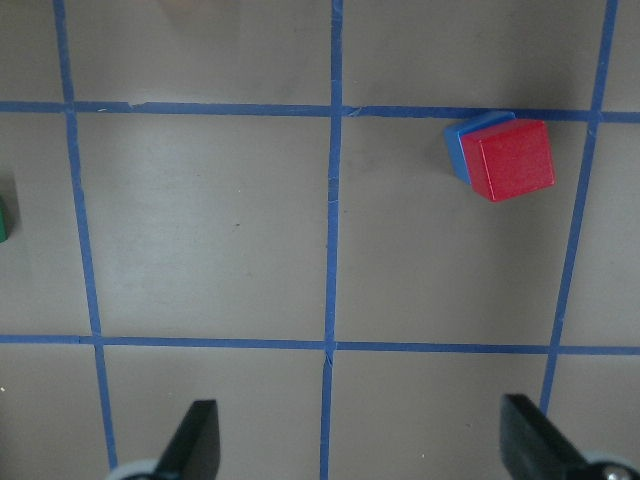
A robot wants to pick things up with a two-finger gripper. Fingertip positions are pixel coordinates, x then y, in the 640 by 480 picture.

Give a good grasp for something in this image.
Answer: [[449, 176], [556, 136]]

